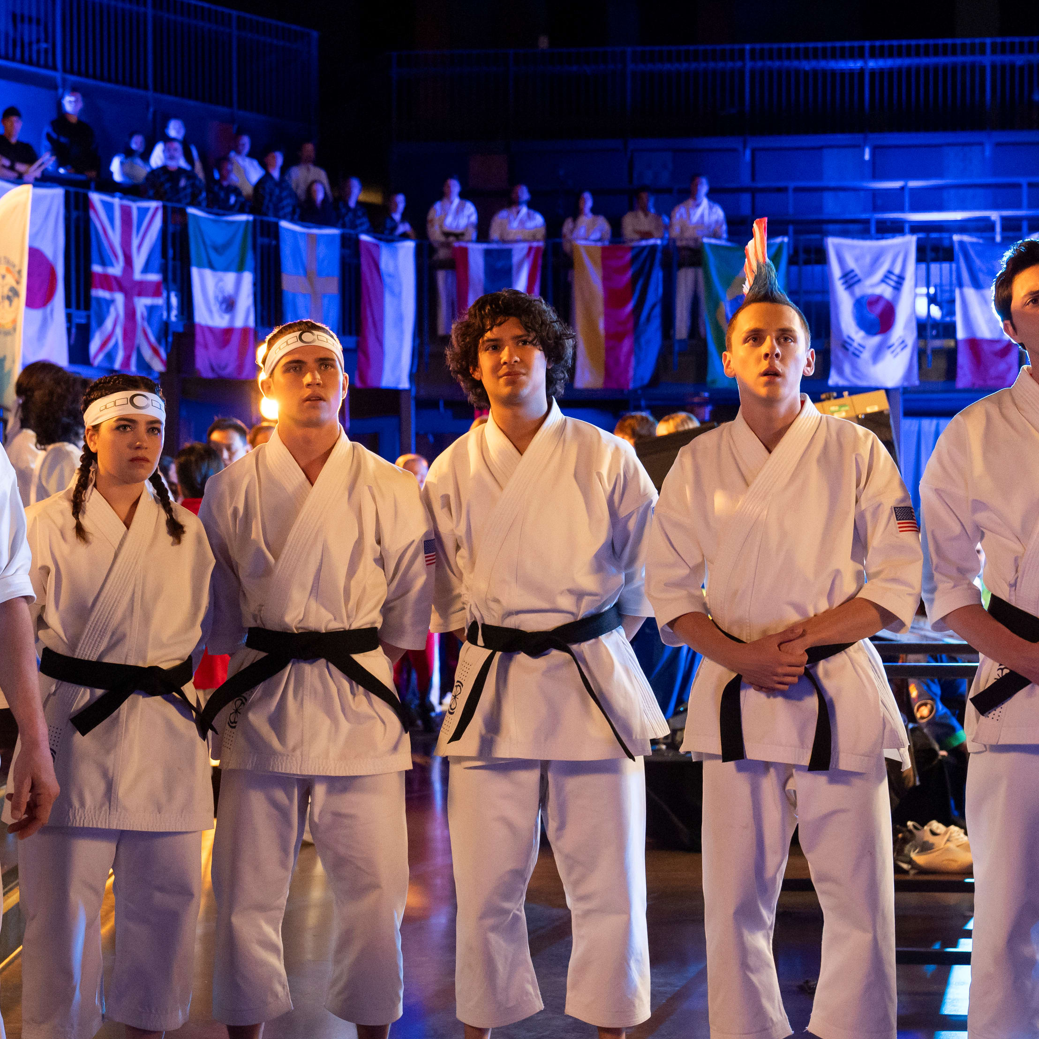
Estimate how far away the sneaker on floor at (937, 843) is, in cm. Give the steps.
Edge pixels: (901, 854), (971, 854)
Actual size ≈ 22.4 cm
Size in the image = 971 − 901 = 70 px
Focal length ≈ 1360 px
Depth = focal length × actual size ÷ size in the image = 1360 × 22.4 ÷ 70 = 435.2 cm
